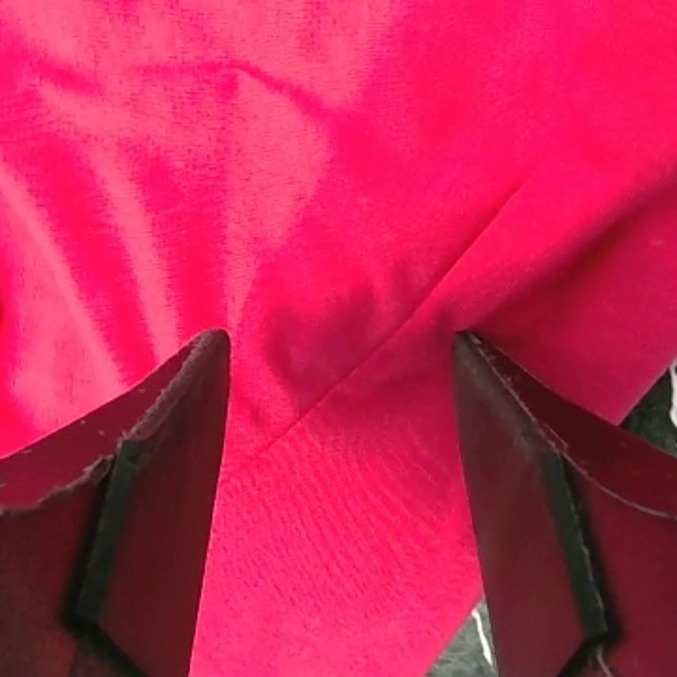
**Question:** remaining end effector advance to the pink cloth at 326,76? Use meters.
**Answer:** 0.038 meters in the pointing direction.

